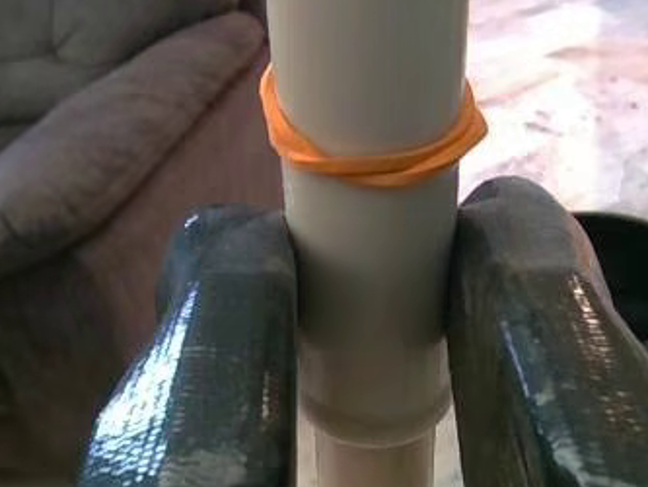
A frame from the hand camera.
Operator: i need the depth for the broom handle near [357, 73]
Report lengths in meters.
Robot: 0.074
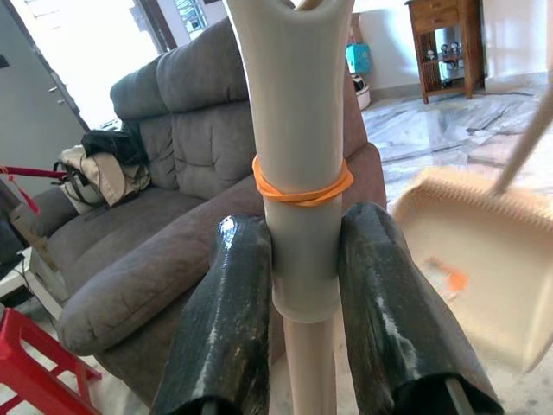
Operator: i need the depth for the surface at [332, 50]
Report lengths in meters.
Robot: 0.068
